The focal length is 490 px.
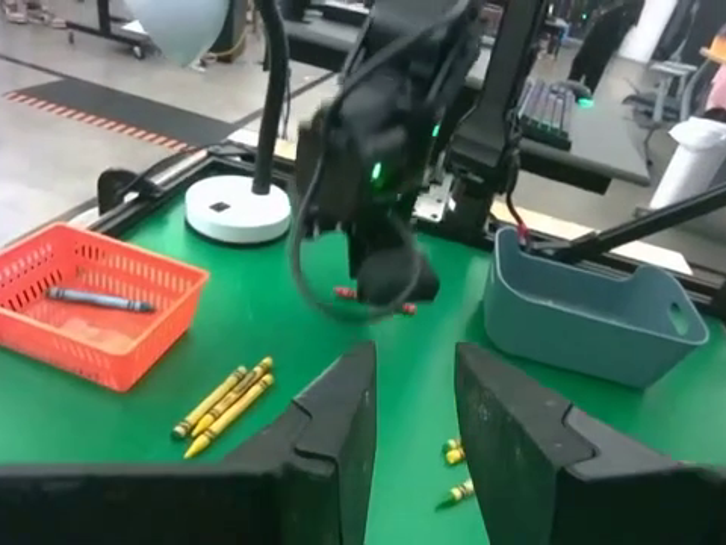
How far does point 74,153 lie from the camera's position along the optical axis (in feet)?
7.89

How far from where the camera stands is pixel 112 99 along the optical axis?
9.947ft

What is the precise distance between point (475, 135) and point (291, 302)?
0.949ft

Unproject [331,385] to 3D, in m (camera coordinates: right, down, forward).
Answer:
(-0.005, 0.019, 0.081)

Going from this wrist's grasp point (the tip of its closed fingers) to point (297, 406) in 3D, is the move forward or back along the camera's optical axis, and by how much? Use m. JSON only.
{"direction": "back", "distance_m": 0.035}

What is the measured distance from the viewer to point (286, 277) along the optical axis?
52.4cm

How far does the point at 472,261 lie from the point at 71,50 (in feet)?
13.54

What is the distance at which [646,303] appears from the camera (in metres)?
0.54

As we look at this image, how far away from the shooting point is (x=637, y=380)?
1.538 ft

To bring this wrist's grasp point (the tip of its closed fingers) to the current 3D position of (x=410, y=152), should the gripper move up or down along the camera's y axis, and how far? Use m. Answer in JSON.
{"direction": "up", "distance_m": 0.109}

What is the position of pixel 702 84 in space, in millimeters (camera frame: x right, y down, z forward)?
(2431, -1348, 3429)

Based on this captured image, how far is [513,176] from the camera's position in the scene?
0.61m

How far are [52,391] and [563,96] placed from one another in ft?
3.85

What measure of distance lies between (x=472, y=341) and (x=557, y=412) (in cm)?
43.6

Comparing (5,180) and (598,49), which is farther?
(598,49)

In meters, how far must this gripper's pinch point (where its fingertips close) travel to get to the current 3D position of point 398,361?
0.35

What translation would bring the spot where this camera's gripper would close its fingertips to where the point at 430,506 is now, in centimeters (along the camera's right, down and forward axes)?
(3.5, 14.4, 23.2)

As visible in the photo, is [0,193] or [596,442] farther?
[0,193]

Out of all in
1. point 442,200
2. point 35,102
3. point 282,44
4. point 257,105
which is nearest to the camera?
point 282,44

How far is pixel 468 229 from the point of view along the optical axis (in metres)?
0.65

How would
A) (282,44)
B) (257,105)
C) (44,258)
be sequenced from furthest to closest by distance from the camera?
(257,105) → (282,44) → (44,258)

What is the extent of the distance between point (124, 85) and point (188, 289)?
3.40m

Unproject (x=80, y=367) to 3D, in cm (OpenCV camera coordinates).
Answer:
(-20.6, 6.9, 36.0)

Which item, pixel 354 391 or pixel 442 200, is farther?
pixel 442 200

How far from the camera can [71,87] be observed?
308.8cm

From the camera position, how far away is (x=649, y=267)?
21.25 inches

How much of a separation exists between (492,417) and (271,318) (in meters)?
0.40
